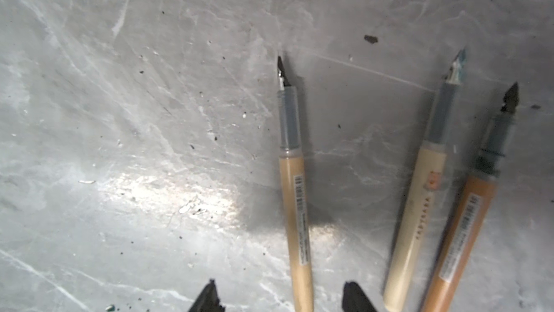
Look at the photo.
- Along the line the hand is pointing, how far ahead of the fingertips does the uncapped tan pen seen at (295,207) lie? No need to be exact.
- Approximately 4 cm
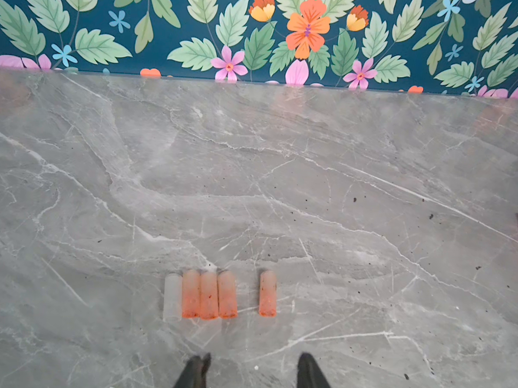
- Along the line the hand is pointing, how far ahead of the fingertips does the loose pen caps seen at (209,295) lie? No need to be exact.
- Approximately 13 cm
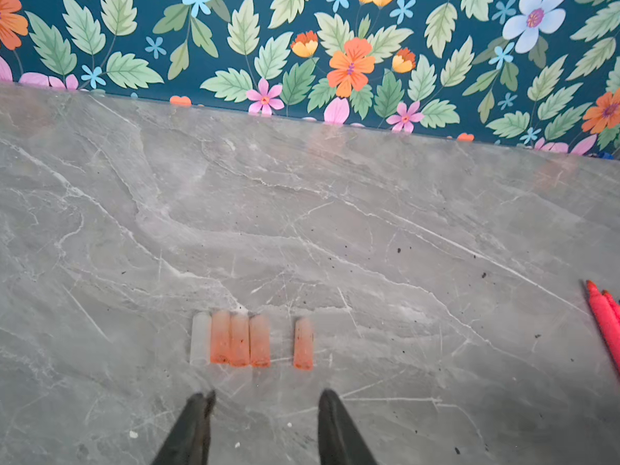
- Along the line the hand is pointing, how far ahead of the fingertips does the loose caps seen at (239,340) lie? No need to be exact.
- Approximately 14 cm
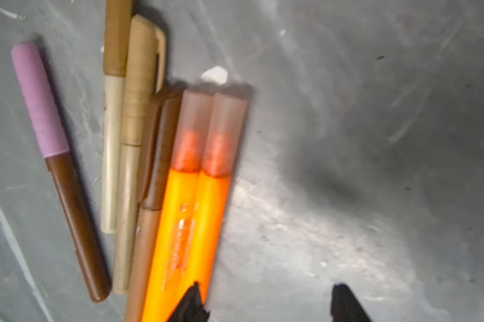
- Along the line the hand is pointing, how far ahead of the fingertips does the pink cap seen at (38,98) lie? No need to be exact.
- Approximately 9 cm
